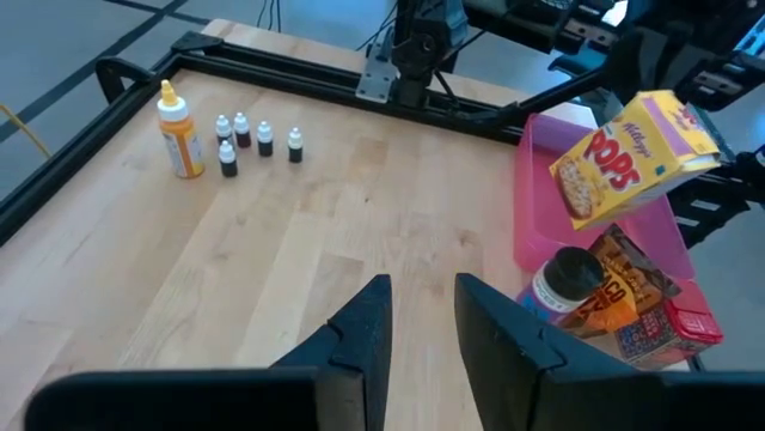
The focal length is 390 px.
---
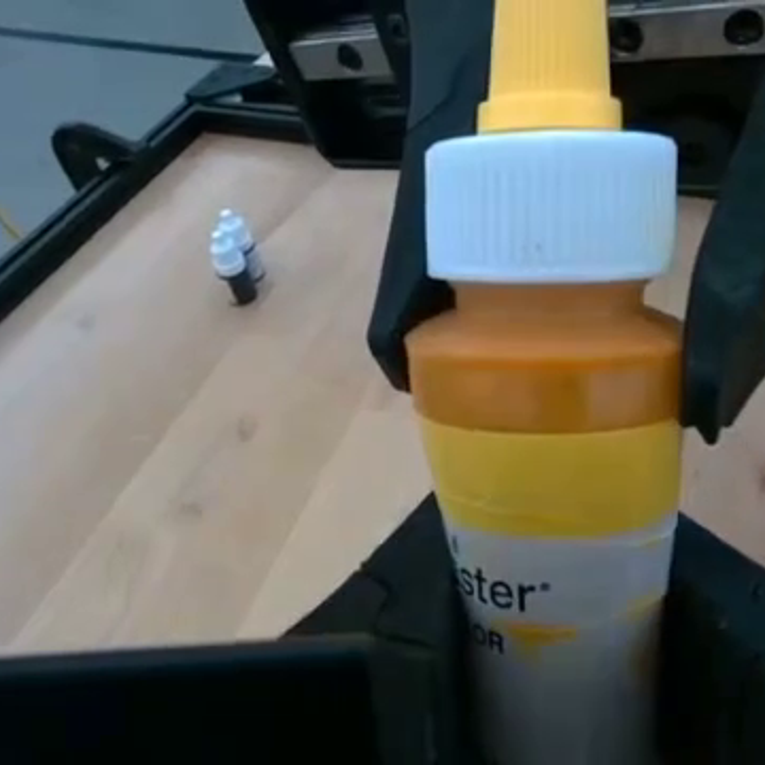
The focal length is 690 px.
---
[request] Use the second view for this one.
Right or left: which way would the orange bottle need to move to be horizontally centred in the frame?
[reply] Left.
